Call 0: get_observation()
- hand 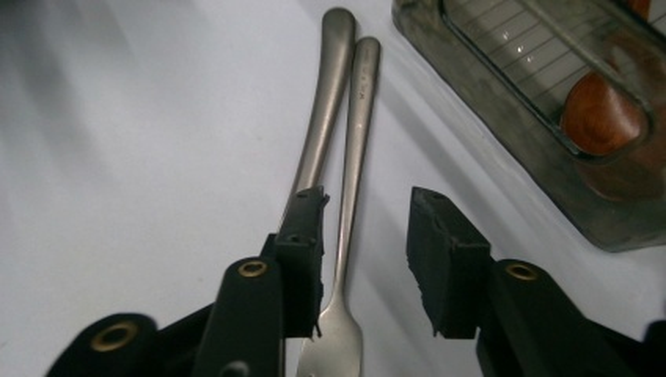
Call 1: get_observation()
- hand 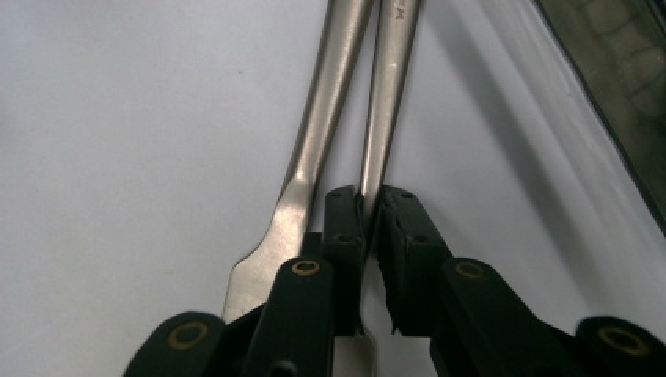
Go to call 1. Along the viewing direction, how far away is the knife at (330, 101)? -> 104 millimeters
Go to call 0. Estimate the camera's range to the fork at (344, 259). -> 142 millimeters
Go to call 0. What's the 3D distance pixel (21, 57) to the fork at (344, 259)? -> 216 millimeters
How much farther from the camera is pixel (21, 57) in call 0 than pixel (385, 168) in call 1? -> 89 millimeters
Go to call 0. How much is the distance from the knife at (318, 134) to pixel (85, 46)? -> 148 millimeters
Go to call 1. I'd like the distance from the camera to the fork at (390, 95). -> 104 millimeters
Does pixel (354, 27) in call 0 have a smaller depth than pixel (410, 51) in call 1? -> Nope
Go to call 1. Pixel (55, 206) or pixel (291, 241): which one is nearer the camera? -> Pixel (291, 241)
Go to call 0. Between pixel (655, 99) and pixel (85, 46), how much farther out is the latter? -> 108 millimeters
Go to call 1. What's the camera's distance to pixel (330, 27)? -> 104 millimeters
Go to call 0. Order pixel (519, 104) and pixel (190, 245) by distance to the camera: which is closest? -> Pixel (519, 104)
